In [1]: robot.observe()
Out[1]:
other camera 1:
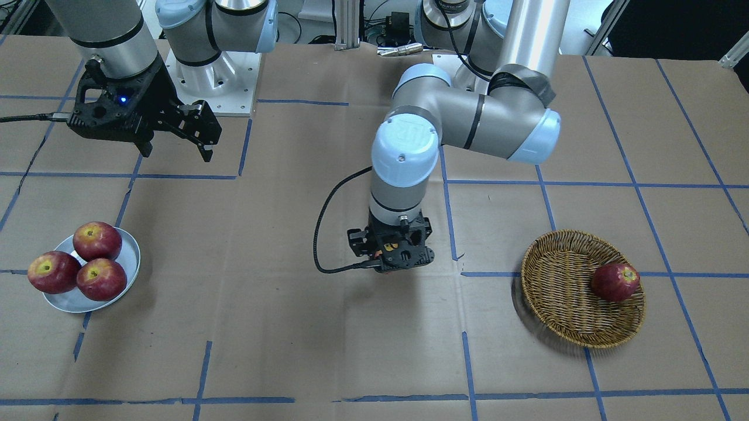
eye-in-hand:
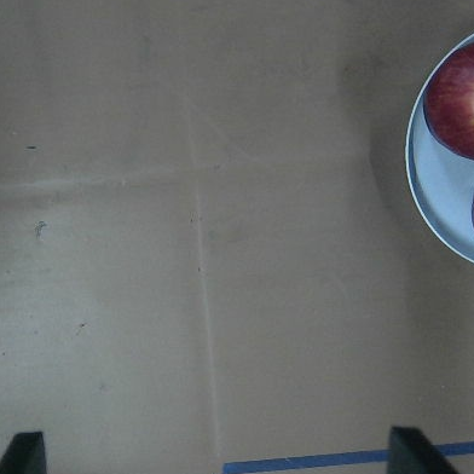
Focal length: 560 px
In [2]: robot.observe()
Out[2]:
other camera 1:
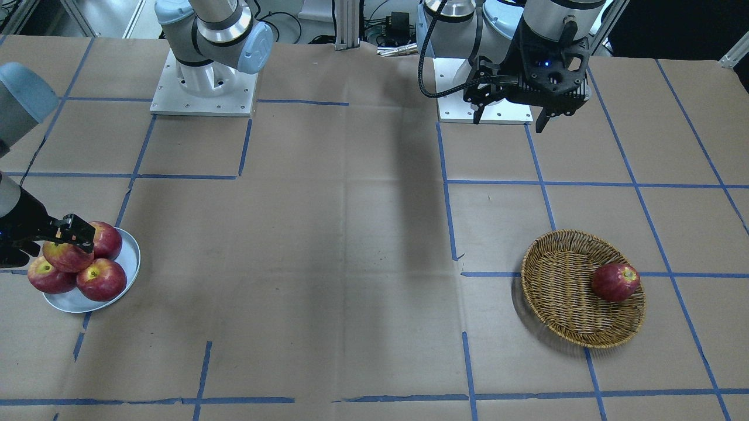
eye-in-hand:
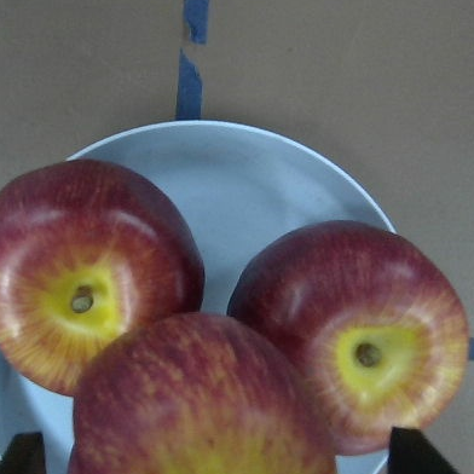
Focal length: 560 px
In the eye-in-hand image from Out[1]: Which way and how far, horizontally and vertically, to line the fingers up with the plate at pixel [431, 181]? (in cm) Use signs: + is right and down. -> (17.6, -7.6)
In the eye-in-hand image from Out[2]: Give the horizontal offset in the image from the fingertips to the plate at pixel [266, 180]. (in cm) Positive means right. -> 2.5
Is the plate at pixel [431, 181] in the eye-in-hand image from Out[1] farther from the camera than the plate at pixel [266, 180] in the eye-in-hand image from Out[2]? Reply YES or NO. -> YES
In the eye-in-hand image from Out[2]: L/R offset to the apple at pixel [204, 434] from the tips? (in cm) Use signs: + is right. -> -0.5
